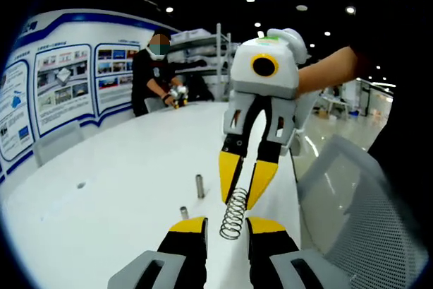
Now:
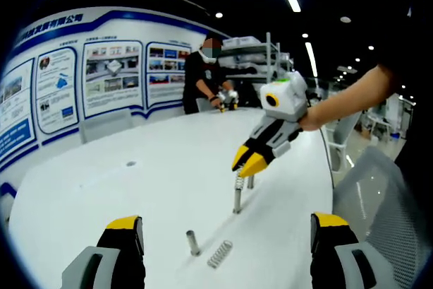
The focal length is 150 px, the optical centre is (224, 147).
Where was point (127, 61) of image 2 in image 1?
[76, 67]
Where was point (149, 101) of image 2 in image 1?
[99, 107]
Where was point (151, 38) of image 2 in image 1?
[100, 40]
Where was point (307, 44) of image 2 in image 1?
[259, 33]
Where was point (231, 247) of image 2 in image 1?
hidden
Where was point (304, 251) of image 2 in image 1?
hidden
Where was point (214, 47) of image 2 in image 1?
[161, 43]
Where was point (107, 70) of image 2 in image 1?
[57, 80]
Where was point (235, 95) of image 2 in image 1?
[184, 91]
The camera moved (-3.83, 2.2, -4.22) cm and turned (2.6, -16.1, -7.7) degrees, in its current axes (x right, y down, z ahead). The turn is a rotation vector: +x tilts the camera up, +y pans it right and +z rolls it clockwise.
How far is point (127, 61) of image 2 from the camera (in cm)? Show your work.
Same point in image 1: (76, 67)
Lens distortion: too large to triangulate
Depth ≈ 154.8 cm
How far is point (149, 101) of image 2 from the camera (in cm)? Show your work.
Same point in image 1: (99, 107)
Lens distortion: too large to triangulate
Depth ≈ 207.0 cm
